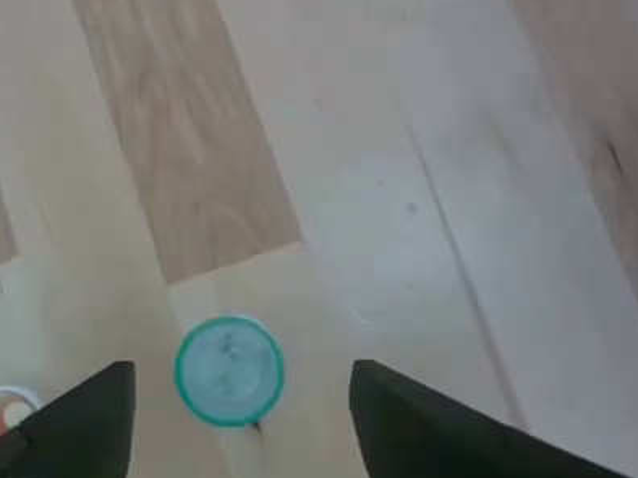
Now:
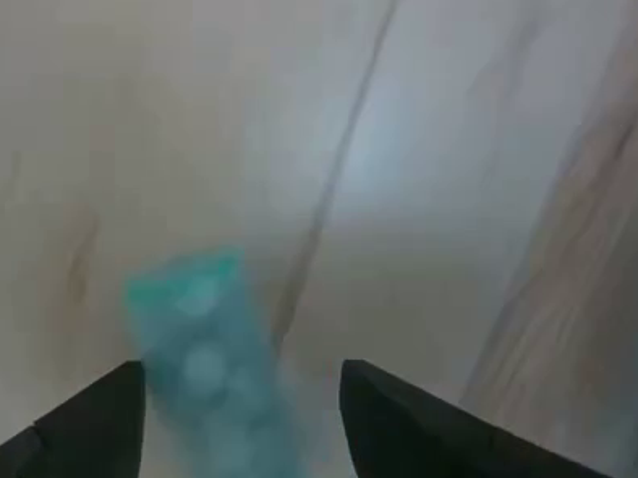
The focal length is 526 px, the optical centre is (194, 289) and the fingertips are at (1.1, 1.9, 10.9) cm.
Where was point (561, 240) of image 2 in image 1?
[632, 228]
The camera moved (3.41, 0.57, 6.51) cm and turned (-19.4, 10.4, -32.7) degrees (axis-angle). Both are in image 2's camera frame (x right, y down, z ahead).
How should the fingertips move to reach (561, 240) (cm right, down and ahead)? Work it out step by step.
Same point in image 1: (632, 228)
Lens distortion: too large to triangulate
Depth by eye ~ 10.9 cm
Right of the camera = (x - centre x) * depth / focal length = (561 - 194) * 10.9 / 526 = 7.6 cm
Down from the camera = (y - centre y) * depth / focal length = (240 - 289) * 10.9 / 526 = -1.0 cm
From the fingertips = (right, down, depth) - fingertips = (7.6, -1.0, 10.9) - (1.1, 1.9, 10.9) = (6.5, -2.9, 0.0) cm
Is that point where the fingertips would close? no
